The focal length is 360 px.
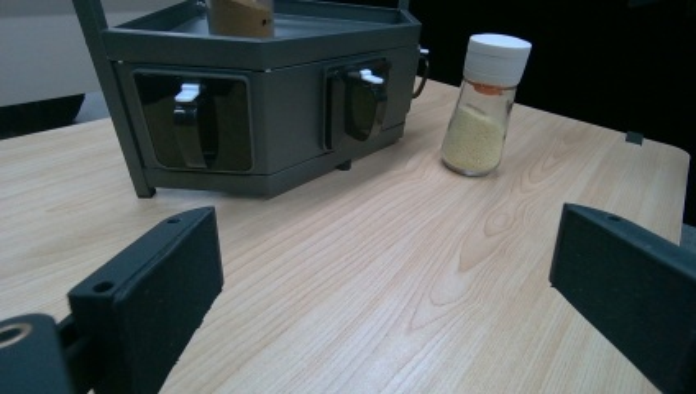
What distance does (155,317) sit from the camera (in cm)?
6.8

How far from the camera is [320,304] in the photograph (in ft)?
0.87

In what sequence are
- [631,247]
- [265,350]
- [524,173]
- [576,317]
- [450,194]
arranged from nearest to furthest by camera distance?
[631,247] < [265,350] < [576,317] < [450,194] < [524,173]

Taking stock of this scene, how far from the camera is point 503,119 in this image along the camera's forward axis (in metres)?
0.41

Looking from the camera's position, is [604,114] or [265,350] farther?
[604,114]

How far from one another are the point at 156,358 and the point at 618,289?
97 mm

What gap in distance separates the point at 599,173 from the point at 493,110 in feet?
0.74

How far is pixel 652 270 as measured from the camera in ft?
0.23

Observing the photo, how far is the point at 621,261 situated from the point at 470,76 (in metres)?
0.35

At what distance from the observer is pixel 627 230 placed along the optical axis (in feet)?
0.26

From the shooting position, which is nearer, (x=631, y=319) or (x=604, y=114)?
(x=631, y=319)

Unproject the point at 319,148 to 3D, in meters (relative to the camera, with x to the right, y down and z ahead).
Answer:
(-0.033, -0.055, 0.399)

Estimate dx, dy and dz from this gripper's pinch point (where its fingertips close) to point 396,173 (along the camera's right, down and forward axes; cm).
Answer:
(5.2, -3.9, 34.8)

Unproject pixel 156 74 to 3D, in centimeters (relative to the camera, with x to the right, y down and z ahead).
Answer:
(-16.0, -10.3, 29.6)

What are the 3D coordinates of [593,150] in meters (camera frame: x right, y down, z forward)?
(0.397, -0.077, 0.573)

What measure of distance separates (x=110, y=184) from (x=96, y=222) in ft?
0.24

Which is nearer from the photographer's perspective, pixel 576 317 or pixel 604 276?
pixel 604 276

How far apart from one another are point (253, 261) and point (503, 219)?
0.861 ft

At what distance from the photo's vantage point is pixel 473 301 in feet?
0.92

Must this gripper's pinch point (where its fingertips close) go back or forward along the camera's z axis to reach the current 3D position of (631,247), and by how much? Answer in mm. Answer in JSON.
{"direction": "back", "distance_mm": 40}

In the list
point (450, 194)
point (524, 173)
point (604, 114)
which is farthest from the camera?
point (604, 114)

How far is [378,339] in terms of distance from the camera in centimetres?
24.3

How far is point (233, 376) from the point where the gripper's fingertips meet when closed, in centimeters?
16.1

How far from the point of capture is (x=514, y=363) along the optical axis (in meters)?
0.23

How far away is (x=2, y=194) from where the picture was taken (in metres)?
0.35

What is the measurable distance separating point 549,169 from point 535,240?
19.7 centimetres

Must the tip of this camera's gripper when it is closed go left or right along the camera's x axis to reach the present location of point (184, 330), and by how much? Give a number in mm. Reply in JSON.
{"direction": "left", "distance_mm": 46}
